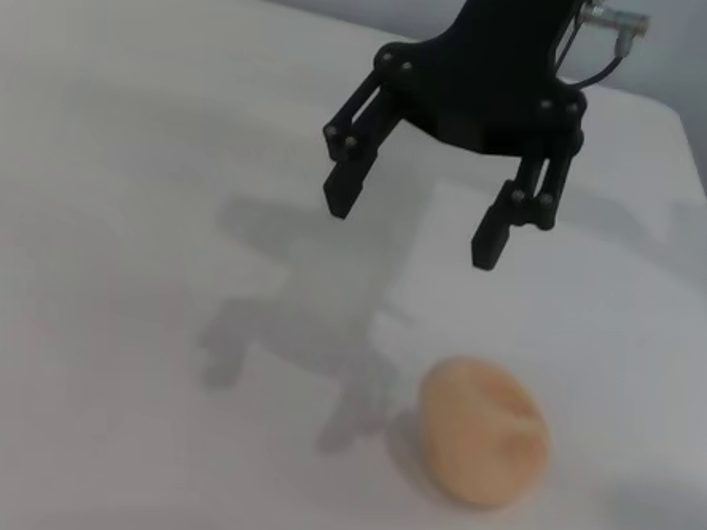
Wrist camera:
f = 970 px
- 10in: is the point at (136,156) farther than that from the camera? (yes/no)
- Yes.
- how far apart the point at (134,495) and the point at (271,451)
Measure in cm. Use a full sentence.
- A string stretched from the point at (134,495) to the point at (271,451) would measure 6.3cm.
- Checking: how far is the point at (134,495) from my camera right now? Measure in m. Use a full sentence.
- From where the picture was taken, the point at (134,495) is about 0.367m away.
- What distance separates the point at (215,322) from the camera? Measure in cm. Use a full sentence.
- In this image, the depth of the point at (215,322) is roughly 45.7cm.
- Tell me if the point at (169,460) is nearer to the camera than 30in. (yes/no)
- Yes.
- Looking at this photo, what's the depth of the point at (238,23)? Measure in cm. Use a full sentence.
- Looking through the camera, the point at (238,23) is about 78.0cm away.
